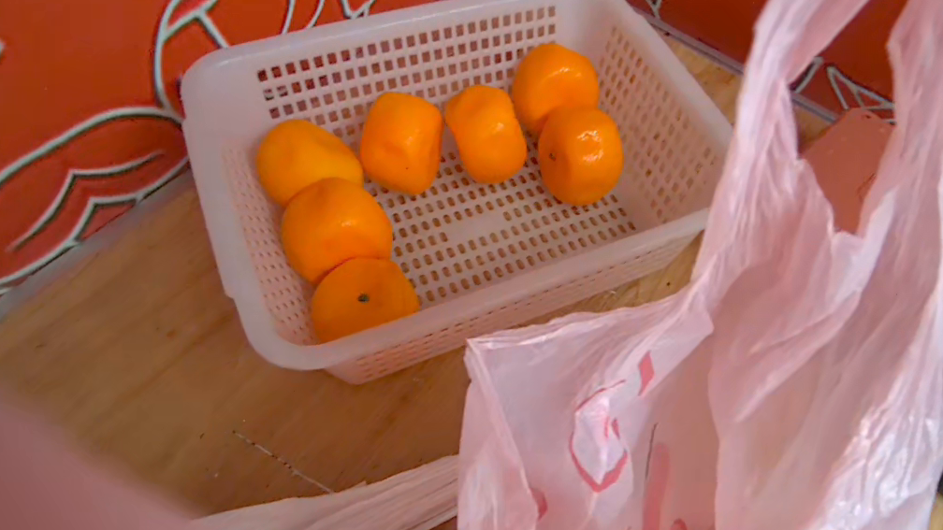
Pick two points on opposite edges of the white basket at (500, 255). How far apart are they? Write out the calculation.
True span ~ 35.8 cm
Edges: (210, 236), (714, 108)
Span in pixels = sqrt((714 - 210)**2 + (236 - 108)**2) = 520 px
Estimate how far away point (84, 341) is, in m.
0.445
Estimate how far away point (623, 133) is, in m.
0.554
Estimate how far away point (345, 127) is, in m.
0.517
